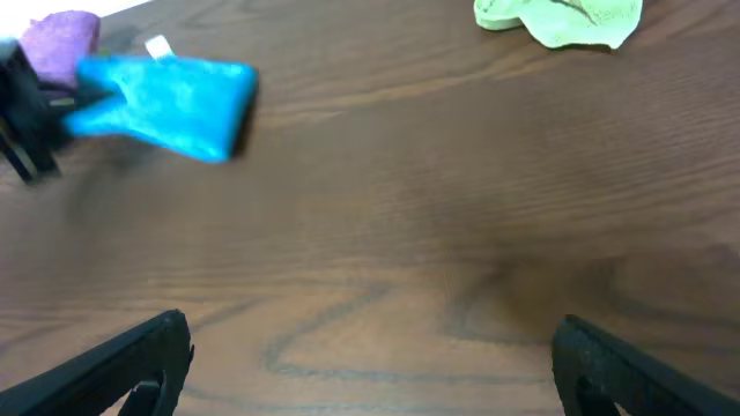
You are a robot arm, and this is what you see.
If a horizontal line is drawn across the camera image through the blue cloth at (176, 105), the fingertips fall below it.
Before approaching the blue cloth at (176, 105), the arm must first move 19.0 cm left and 0.9 cm up.
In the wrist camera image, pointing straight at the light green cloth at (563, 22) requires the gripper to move up.
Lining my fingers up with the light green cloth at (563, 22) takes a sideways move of 16.9 cm right.
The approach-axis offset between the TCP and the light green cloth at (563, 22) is 29.0 cm.
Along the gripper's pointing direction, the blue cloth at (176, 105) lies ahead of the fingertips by 30.3 cm.
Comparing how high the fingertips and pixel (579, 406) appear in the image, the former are higher.
